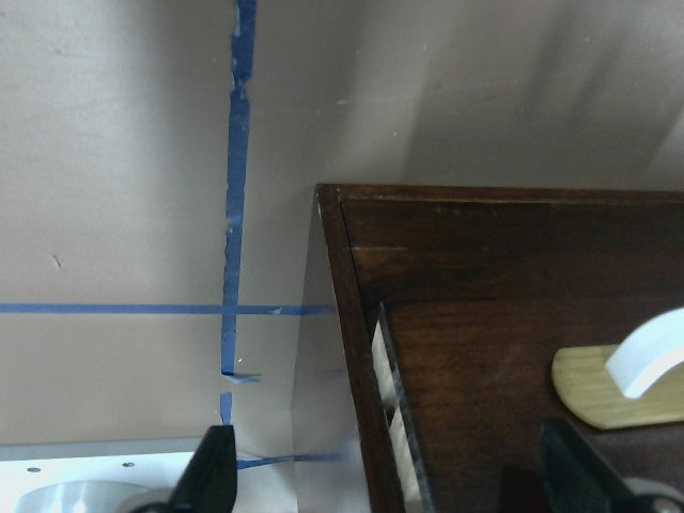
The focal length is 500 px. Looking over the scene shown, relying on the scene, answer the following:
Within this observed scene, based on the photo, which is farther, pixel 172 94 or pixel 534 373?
pixel 172 94

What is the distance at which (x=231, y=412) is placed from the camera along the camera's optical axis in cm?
44.6

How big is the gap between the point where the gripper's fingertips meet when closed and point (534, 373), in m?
0.072

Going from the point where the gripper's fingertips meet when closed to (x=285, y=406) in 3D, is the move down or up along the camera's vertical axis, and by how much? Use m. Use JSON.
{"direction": "down", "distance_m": 0.078}

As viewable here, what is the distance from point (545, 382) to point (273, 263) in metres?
0.187

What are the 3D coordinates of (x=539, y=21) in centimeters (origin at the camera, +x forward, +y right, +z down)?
(23.7, 9.3, -11.3)

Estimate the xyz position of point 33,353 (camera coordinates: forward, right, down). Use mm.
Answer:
(353, -222, 68)

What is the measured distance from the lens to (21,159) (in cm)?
24.9

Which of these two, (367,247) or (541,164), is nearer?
(367,247)

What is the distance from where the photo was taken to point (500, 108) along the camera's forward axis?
267 millimetres

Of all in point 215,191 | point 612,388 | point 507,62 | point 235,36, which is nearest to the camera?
point 612,388

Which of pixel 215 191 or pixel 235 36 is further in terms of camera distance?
pixel 215 191

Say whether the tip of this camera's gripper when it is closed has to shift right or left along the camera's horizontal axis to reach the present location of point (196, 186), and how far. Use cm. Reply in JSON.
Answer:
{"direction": "left", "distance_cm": 9.5}

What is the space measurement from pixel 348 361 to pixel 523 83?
0.174 meters

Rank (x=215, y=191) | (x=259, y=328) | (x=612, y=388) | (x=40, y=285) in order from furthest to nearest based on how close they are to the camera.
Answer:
(x=259, y=328) → (x=40, y=285) → (x=215, y=191) → (x=612, y=388)

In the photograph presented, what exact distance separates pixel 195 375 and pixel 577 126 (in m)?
0.327

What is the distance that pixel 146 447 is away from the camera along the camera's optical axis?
459 mm

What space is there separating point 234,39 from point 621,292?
21.6 centimetres

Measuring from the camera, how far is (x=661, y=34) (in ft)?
0.821

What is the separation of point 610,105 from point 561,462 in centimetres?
22.1

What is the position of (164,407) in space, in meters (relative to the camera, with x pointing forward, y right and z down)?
(0.426, -0.155, 0.128)

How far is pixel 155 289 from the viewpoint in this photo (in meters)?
0.325

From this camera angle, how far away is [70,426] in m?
0.427

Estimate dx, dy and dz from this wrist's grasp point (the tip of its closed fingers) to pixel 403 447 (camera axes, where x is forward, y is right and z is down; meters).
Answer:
(0.007, 0.007, 0.006)

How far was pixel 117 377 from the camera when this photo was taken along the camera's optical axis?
38.6 cm

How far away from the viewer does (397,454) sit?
16.6 centimetres

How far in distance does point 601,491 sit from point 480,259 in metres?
0.145
